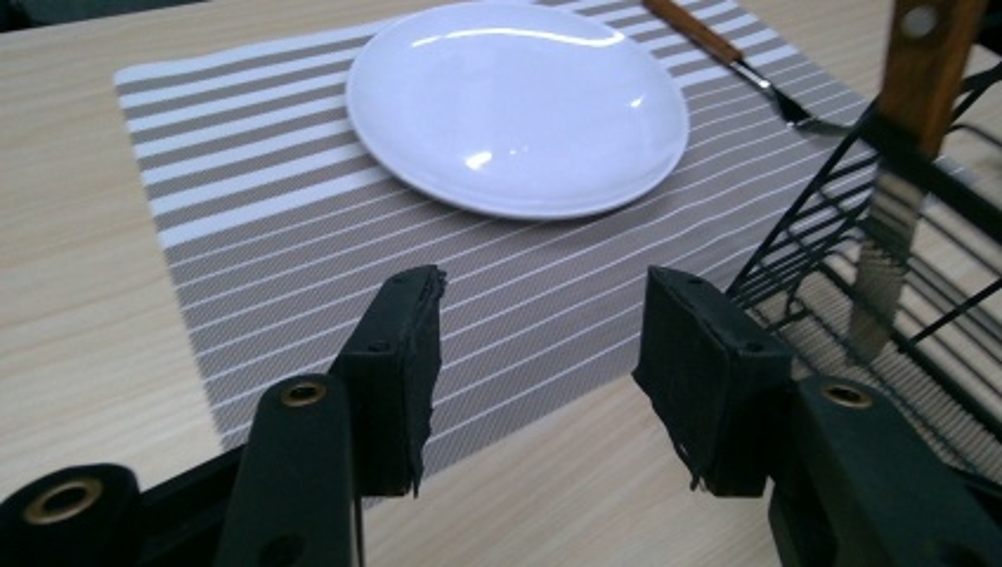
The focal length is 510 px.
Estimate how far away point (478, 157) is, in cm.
28.6
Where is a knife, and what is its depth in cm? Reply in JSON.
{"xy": [906, 98], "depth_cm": 11.6}
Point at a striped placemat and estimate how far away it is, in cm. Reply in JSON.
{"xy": [289, 223], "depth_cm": 25.3}
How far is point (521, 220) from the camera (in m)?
0.268
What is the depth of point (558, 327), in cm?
23.4
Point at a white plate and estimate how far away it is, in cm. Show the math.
Position in the image: (516, 109)
Endpoints: (348, 102), (685, 121)
Apparent size = √((685 − 348)² + (121 − 102)²) = 338 px
Physical size ≈ 19.4 cm
Depth = focal length × physical size ÷ apparent size = 510 × 19.4 ÷ 338 = 29.3 cm
